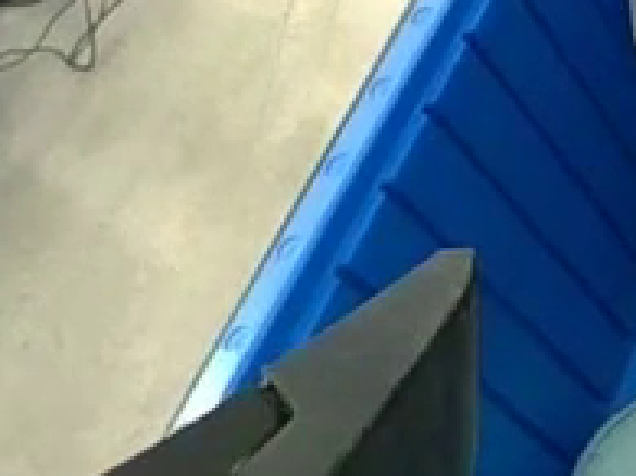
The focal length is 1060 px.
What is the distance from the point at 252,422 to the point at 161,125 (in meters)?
2.229

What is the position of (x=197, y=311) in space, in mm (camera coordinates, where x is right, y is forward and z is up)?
(-190, 1916, -119)

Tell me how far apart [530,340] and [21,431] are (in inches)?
67.20

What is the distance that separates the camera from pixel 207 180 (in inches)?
82.32

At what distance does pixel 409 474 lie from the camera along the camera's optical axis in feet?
0.259

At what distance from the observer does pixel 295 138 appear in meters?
2.007

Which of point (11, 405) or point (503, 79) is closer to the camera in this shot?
point (503, 79)

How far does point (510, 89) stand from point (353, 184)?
0.264ft

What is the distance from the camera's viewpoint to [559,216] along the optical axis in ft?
1.387

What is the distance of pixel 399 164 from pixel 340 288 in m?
0.045

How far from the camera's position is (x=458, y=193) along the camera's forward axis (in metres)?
0.378

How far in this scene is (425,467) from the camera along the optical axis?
8.4 cm

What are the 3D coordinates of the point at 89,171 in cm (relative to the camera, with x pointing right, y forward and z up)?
(-44.7, 232.1, 14.4)

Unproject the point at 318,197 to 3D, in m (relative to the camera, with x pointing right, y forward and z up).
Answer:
(0.001, 0.353, 0.014)

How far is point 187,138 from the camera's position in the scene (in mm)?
2193

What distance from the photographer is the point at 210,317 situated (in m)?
1.891

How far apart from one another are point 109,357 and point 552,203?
1635 millimetres

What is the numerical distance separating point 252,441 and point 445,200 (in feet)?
1.008

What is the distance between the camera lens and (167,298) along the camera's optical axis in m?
1.977
